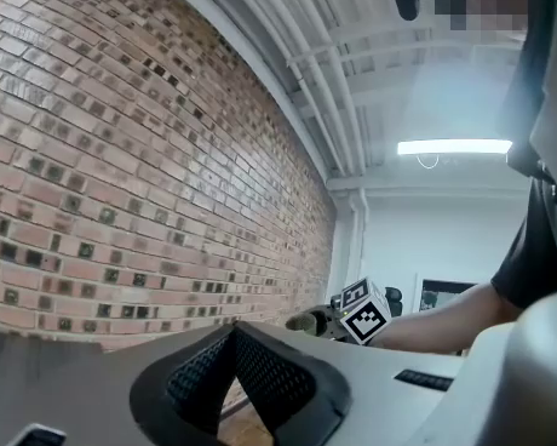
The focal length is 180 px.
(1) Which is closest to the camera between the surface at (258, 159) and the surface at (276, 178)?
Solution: The surface at (258, 159)
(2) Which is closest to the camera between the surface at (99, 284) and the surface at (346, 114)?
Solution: The surface at (99, 284)
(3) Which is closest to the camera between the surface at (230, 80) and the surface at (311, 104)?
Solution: The surface at (230, 80)
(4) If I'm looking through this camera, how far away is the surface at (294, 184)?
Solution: 1.62 m
